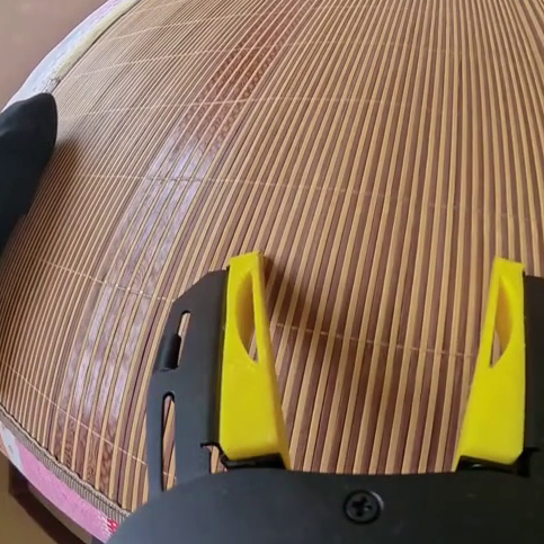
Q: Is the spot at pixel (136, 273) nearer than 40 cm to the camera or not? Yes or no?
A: yes
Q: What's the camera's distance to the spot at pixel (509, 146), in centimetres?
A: 15.3 cm
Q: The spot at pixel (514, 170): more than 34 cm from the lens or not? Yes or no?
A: no
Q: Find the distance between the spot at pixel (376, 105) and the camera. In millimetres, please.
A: 195 mm
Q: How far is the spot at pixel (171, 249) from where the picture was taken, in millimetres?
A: 197 mm
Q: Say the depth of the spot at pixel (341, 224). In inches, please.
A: 6.6 in
